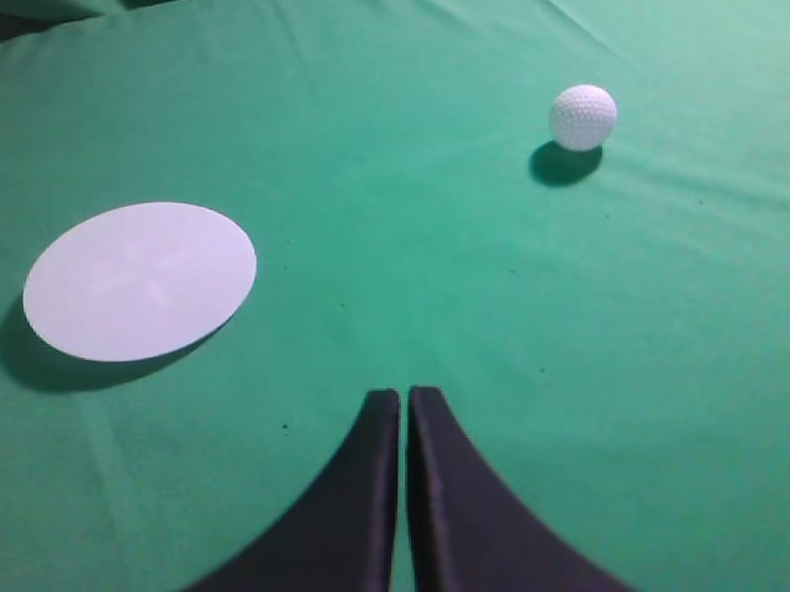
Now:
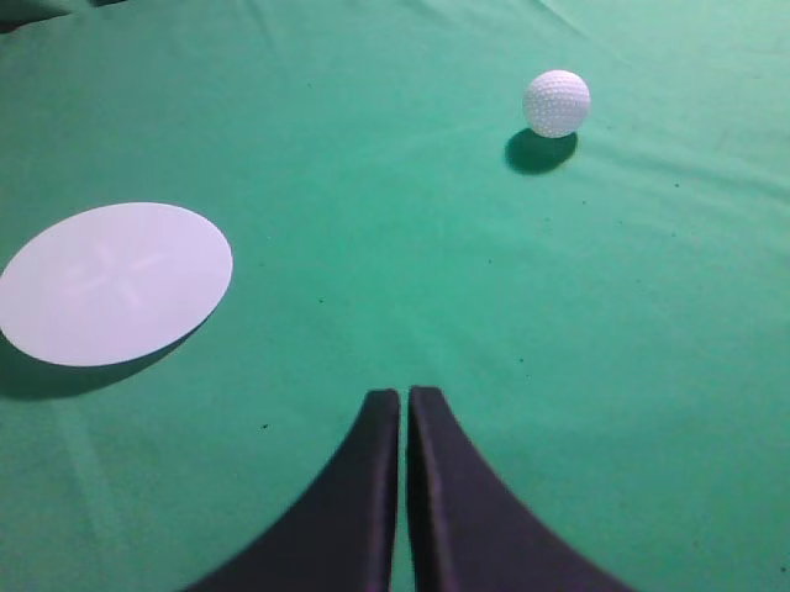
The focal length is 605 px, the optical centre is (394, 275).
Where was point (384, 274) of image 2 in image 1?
[406, 281]
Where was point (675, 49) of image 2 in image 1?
[702, 67]
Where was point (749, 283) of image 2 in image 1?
[773, 302]
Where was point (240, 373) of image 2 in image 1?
[261, 373]
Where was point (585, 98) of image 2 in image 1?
[612, 113]
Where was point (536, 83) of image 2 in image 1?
[563, 97]
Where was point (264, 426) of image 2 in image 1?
[284, 426]
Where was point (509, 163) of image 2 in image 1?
[533, 175]
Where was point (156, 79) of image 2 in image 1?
[185, 82]
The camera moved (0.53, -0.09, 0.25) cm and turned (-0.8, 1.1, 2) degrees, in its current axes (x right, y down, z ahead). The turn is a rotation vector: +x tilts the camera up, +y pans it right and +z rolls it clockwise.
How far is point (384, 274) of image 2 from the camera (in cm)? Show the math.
Match in image 1: (406, 281)
Lens distortion: small
With the camera's turn undone = (406, 281) rotated by (0.8, -1.1, -2) degrees = (394, 272)
Shift in x = 394 - 384 = 10 px
Pixels from centre = 394 - 394 = 0 px
Depth = (focal length * move right - pixels from centre * move ahead) / shift = (605 * 0.53 - 0 * 0.25) / 10 = (320.65 - 0) / 10 = 320.65 / 10 = 32.1 cm
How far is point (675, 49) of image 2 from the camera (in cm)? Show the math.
Match in image 1: (702, 67)
Lens distortion: small
With the camera's turn undone = (702, 67) rotated by (0.8, -1.1, -2) degrees = (681, 49)
Shift in x = 681 - 675 = 6 px, too small to triangulate
Depth by eye ~ 44.2 cm
